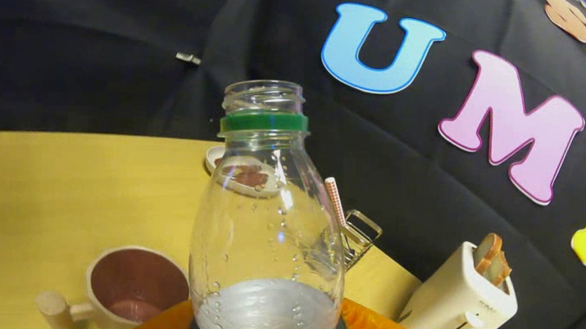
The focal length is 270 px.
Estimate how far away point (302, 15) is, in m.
0.71
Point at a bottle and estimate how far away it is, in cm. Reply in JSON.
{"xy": [266, 266], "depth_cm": 8.5}
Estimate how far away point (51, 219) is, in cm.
27.9
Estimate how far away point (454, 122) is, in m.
0.47
